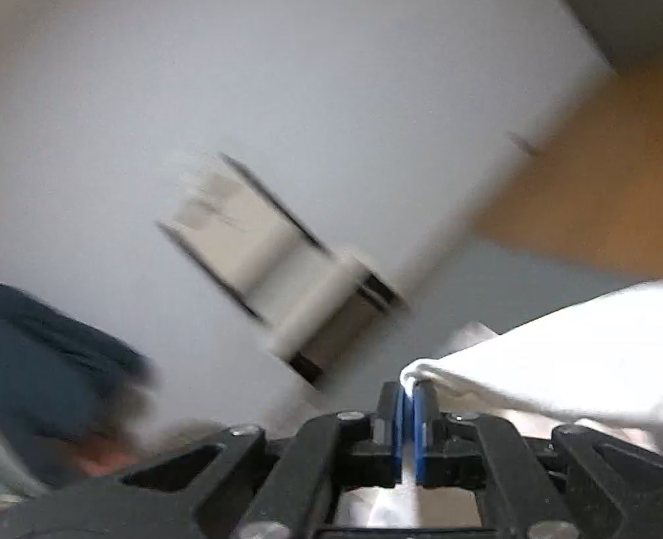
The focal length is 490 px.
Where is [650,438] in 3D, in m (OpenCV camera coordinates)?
(0.245, 0.134, 0.313)

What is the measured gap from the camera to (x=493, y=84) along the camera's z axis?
85.12 inches

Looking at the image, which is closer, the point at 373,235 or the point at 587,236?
the point at 587,236

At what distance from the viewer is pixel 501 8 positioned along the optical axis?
2148mm

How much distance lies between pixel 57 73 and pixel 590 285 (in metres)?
2.05

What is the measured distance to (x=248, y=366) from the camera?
6.381 ft

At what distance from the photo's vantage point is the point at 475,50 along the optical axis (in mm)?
2139

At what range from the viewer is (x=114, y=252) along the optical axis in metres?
1.81

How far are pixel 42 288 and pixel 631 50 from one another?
2.94 meters

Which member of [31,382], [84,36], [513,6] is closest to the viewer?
[31,382]

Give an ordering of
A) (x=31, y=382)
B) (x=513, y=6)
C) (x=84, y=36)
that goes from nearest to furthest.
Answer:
(x=31, y=382), (x=84, y=36), (x=513, y=6)

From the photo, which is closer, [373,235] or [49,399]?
[49,399]

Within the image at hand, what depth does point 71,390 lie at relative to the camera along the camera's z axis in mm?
1462

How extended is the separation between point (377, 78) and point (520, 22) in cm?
87.5

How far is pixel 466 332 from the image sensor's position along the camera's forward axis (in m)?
0.66

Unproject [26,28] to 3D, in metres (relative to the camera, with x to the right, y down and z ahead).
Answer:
(-1.366, -1.021, 1.662)

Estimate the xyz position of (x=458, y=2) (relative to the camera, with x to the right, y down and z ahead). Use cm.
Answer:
(56.4, -129.5, 209.6)

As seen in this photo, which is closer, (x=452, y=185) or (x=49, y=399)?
(x=49, y=399)

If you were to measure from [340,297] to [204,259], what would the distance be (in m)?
0.62

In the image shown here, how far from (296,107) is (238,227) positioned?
1.765 ft

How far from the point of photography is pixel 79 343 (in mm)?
1610

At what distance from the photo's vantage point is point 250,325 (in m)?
1.94

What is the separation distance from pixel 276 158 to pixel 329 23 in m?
0.65
